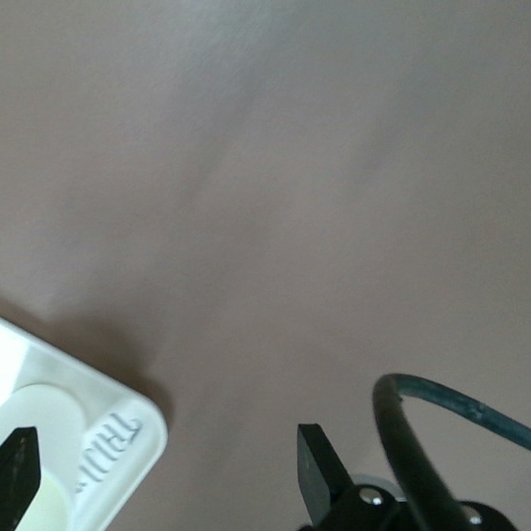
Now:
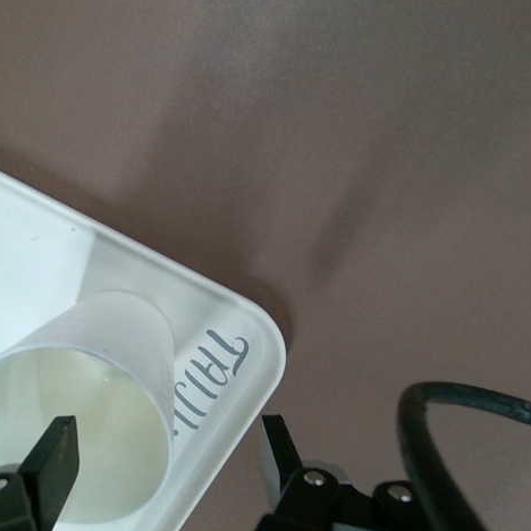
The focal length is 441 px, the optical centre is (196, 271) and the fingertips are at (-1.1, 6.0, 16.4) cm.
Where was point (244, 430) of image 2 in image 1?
[134, 486]
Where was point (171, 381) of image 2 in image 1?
[80, 450]
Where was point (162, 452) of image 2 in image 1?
[63, 509]
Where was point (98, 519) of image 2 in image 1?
out of view
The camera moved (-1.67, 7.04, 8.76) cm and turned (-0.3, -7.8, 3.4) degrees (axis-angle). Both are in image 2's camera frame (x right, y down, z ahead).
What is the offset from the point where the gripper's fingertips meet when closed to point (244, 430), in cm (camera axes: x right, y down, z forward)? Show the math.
Same point in image 1: (134, 486)
Lens distortion: small
Corrected for the turn = (134, 486) rotated by (0.3, 7.8, -3.4) degrees = (207, 483)
Disparity in y = 483 - 430 = 53 px
Pixels from centre = 483 - 271 = 212 px
Depth = (focal length * move down - pixels from centre * move ahead) / disparity = (441 * 7.04 - 212 * 8.76) / 53 = (3104.64 - 1857.12) / 53 = 1247.52 / 53 = 23.5 cm
Right of the camera = (x - centre x) * depth / focal length = (244 - 196) * 23.5 / 441 = 2.6 cm
Down from the camera = (y - centre y) * depth / focal length = (430 - 271) * 23.5 / 441 = 8.5 cm
From the fingertips = (right, down, depth) - fingertips = (2.6, 8.5, 23.5) - (-1.1, 6.0, 16.4) = (3.7, 2.5, 7.1) cm
Would closing now pinch that exact spot? no
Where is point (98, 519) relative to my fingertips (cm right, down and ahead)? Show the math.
Same point in image 1: out of view, so can't triangulate
Depth by eye ~ 16.5 cm
Right of the camera = (x - centre x) * depth / focal length = (98 - 196) * 16.5 / 441 = -3.7 cm
Down from the camera = (y - centre y) * depth / focal length = (519 - 271) * 16.5 / 441 = 9.3 cm
From the fingertips = (right, down, depth) - fingertips = (-3.7, 9.3, 16.5) - (-1.1, 6.0, 16.4) = (-2.6, 3.3, 0.1) cm
Would closing now pinch that exact spot? no
